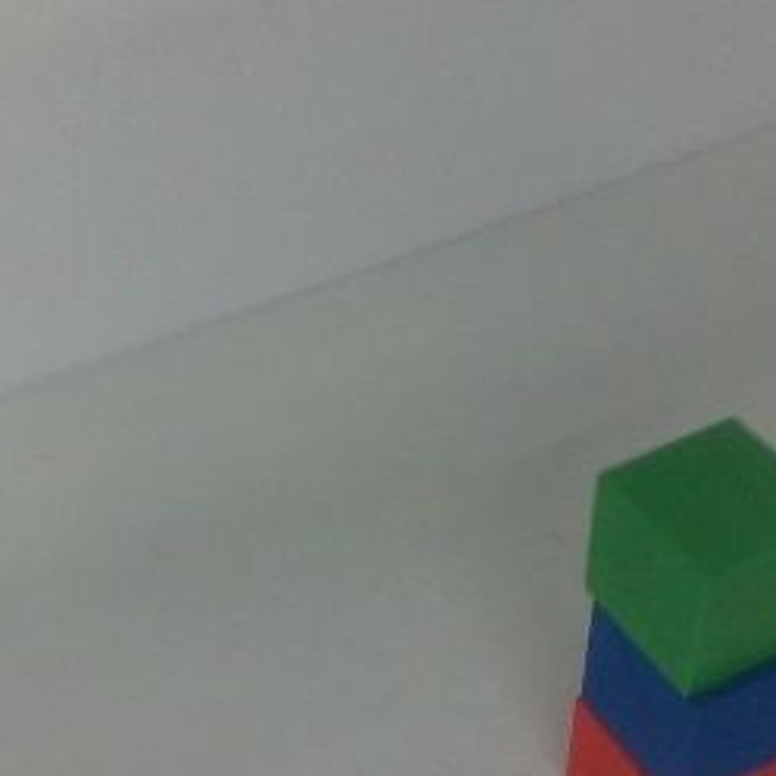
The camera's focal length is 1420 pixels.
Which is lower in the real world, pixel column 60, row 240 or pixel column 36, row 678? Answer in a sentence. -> Of pixel column 60, row 240 and pixel column 36, row 678, pixel column 36, row 678 is lower.
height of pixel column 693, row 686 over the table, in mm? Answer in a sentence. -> Measured up from the table, pixel column 693, row 686 is at 110 millimetres.
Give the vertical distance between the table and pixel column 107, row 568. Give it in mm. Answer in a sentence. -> Pixel column 107, row 568 is 0 millimetres above the table.
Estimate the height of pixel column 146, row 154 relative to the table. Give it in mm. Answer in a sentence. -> Relative to the table, the height of pixel column 146, row 154 is 99 millimetres.
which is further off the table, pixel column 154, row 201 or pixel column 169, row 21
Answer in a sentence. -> The one that's higher is pixel column 169, row 21.
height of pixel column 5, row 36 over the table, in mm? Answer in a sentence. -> Measured up from the table, pixel column 5, row 36 is at 173 millimetres.
